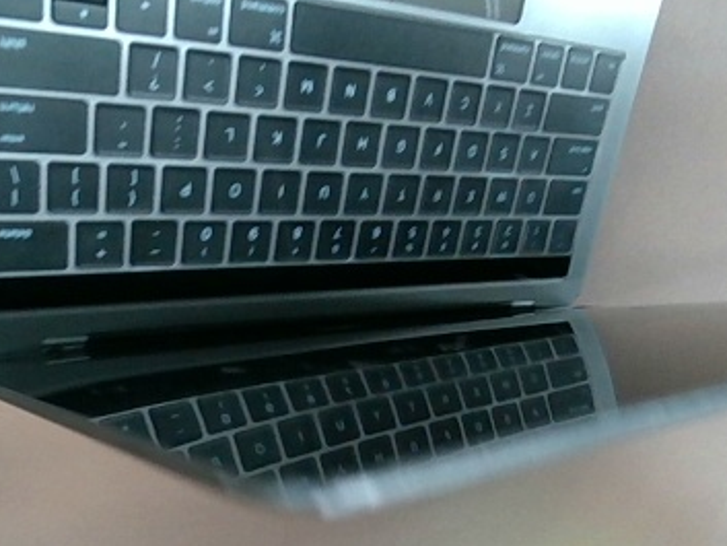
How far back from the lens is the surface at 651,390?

0.205 m

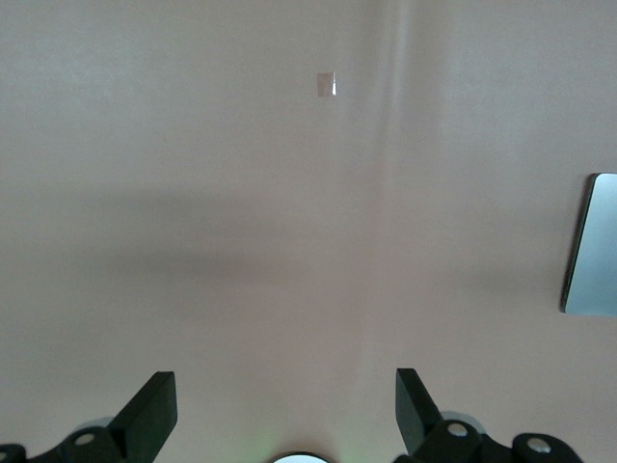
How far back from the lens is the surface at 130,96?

0.499 m

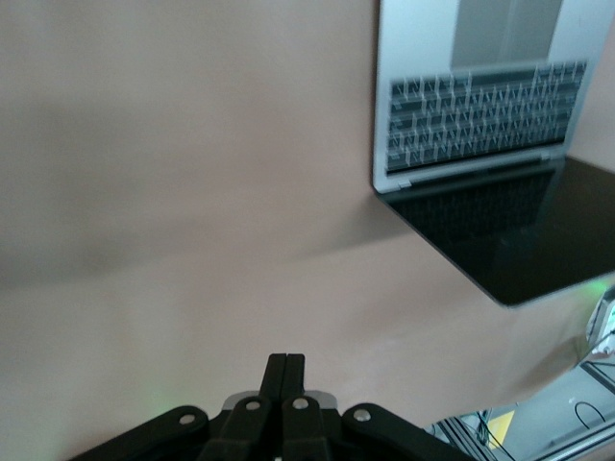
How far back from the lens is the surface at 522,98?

0.443 m

